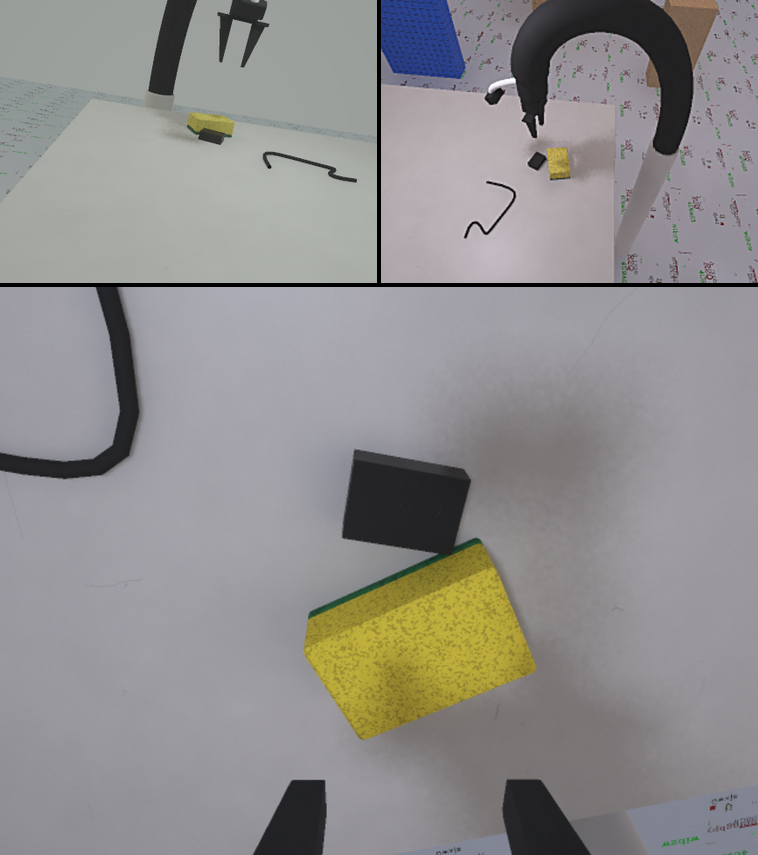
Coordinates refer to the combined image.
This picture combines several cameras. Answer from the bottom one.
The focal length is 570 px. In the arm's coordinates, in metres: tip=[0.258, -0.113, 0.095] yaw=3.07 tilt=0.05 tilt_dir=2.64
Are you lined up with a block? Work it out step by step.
Block: pixel (404, 502)
Where the gripper would land: (385, 545)
Gap right in the image: about 0.008 m
Gap up in the image: about 0.018 m
Image right, in the arm's axes = (cos(yaw), sin(yaw)) = (cos(3.07), sin(3.07)) = (-0.997, 0.072)
Image up, in the arm's axes = (-sin(yaw), cos(yaw)) = (-0.072, -0.997)
Move = gap right * image right + gap up * image up = 0.008 * (-0.997, 0.072) + 0.018 * (-0.072, -0.997) = (-0.009, -0.017) m
Target = tip + move = (0.258, -0.113) + (-0.009, -0.017) = (0.249, -0.130) m
Length of the move = sqrt((-0.009)^2 + (-0.017)^2) = 0.019 m
Lined up (within 0.02 m)? 0.019 < 0.02, so yes
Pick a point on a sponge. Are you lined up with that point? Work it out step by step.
Sponge: pixel (417, 641)
Where the gripper would land: (385, 545)
Gap right in the image: about 0.014 m
Gap up in the image: about -0.037 m
Image right, in the arm's axes = (cos(yaw), sin(yaw)) = (cos(3.07), sin(3.07)) = (-0.997, 0.072)
Image up, in the arm's axes = (-sin(yaw), cos(yaw)) = (-0.072, -0.997)
Move = gap right * image right + gap up * image up = 0.014 * (-0.997, 0.072) + (-0.037) * (-0.072, -0.997) = (-0.011, 0.038) m
Target = tip + move = (0.258, -0.113) + (-0.011, 0.038) = (0.247, -0.075) m
Length of the move = sqrt((-0.011)^2 + 0.038^2) = 0.040 m
Lined up (within 0.02 m)? 0.040 >= 0.02, so no
